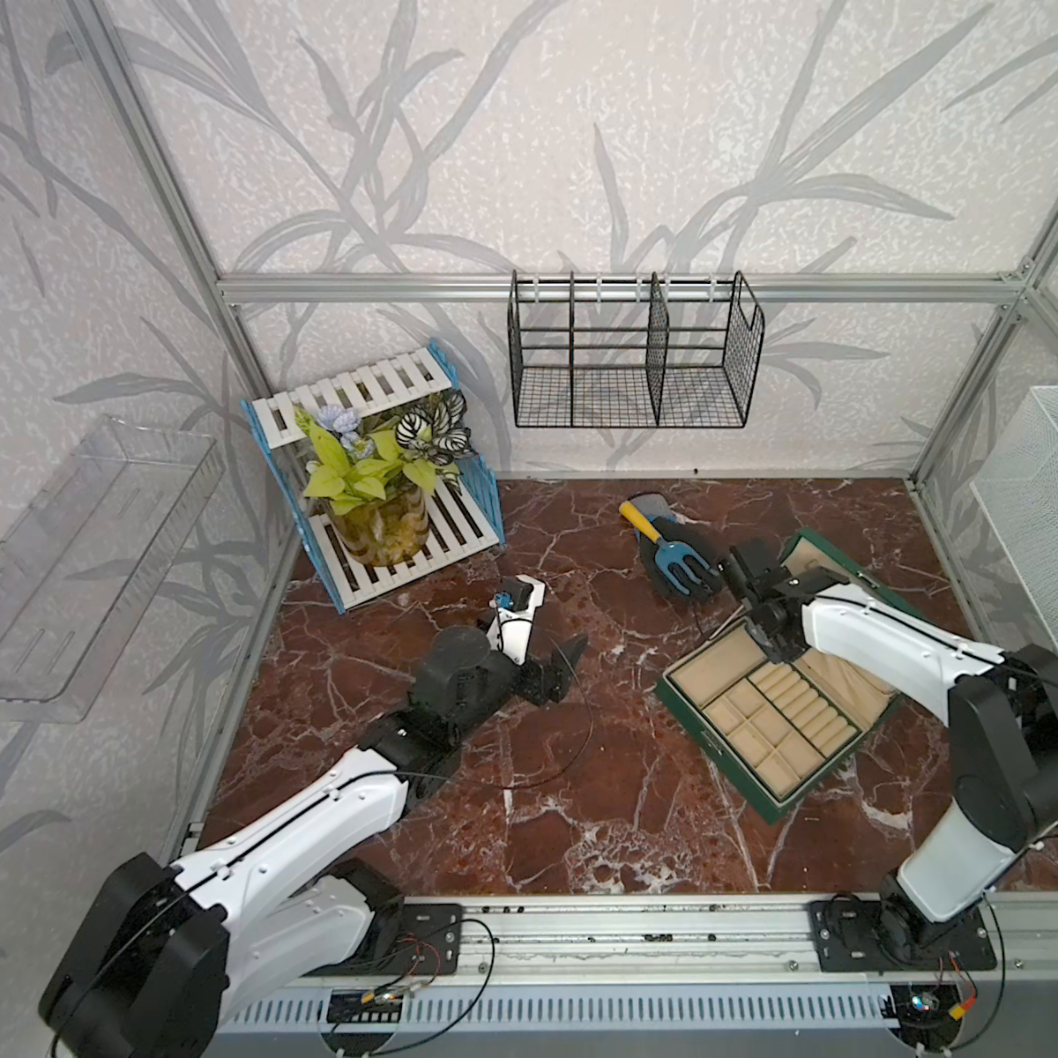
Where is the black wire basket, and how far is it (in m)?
(584, 352), 1.078 m
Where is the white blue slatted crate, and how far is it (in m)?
(465, 518), 1.143 m
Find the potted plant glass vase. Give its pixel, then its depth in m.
(376, 478), 0.881 m
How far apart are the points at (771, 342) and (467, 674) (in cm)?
76.1
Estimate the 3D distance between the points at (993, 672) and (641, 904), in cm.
50.8
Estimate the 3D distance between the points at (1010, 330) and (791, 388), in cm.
33.1
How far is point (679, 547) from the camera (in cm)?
110.2
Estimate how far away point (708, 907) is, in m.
0.782
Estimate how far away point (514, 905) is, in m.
0.784
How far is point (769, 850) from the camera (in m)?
0.818
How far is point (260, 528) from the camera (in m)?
1.128
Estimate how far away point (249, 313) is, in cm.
100.4
